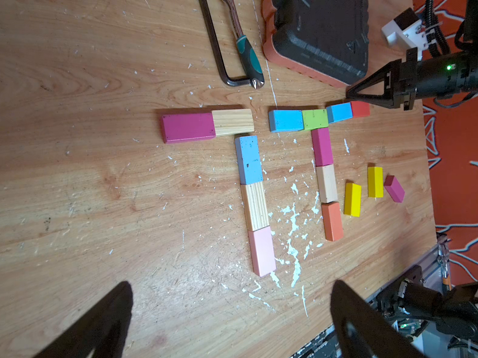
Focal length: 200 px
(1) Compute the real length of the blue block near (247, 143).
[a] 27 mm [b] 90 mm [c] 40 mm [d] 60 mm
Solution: d
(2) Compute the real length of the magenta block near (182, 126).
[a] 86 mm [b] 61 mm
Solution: b
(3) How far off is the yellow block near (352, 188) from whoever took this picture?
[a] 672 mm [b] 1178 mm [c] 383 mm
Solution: c
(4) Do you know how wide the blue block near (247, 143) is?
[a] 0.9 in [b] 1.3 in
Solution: b
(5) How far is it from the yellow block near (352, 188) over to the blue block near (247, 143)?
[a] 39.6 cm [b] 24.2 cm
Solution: b
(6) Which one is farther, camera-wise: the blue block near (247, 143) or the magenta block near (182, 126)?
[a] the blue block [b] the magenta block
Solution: a
